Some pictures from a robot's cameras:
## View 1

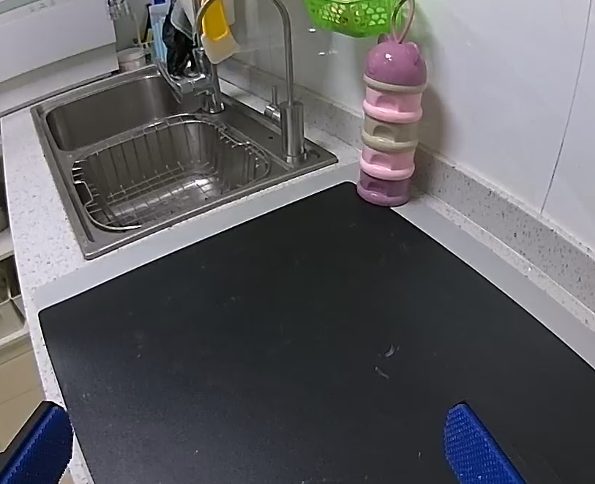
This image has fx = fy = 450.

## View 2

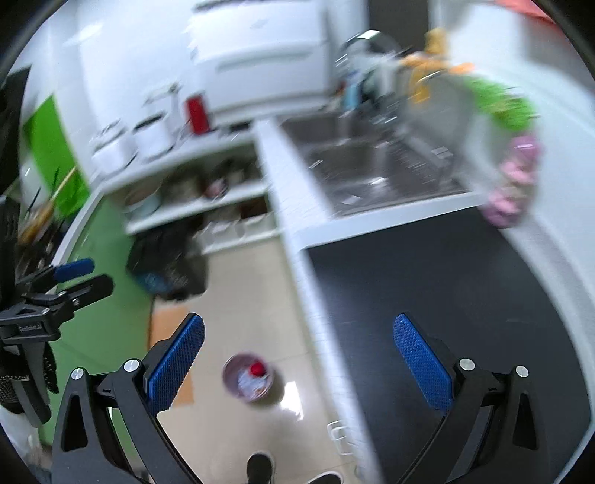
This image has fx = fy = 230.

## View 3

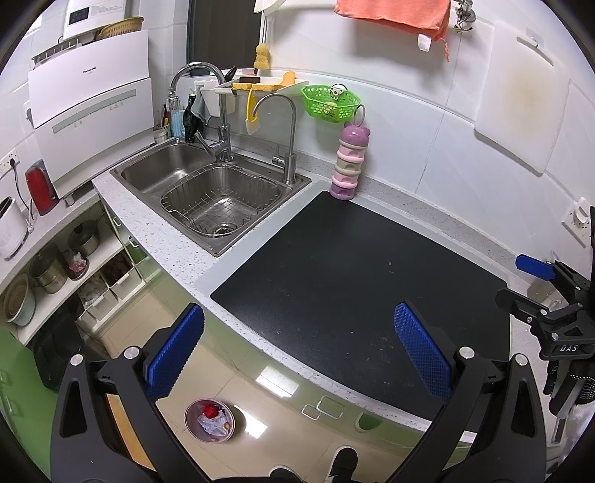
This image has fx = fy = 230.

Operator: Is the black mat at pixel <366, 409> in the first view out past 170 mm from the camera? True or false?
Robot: True
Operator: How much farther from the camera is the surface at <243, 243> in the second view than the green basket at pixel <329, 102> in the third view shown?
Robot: 968 mm
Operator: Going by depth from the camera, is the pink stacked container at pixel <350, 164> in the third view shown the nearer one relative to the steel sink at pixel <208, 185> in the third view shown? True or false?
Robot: True
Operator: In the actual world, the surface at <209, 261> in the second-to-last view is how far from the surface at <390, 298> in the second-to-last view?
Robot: Approximately 1404 mm
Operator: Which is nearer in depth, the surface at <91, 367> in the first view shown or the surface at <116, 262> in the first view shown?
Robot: The surface at <91, 367> in the first view shown
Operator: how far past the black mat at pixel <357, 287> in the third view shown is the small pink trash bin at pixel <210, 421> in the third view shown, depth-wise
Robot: Approximately 289 mm
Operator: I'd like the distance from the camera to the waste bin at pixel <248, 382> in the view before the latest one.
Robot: Approximately 893 mm
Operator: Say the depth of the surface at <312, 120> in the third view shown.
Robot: Approximately 644 mm
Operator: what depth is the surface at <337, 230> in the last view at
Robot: Approximately 550 mm
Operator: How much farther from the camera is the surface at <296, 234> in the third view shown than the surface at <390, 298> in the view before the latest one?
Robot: 223 mm
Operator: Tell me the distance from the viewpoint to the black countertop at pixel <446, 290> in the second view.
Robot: Approximately 298 mm
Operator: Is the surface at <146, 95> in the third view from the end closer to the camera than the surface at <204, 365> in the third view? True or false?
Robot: False
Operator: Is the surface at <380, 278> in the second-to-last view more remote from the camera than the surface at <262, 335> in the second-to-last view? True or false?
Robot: False
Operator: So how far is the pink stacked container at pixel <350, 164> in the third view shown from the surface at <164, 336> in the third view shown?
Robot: Approximately 581 mm
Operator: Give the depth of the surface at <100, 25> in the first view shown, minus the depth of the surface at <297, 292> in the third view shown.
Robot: 589 mm
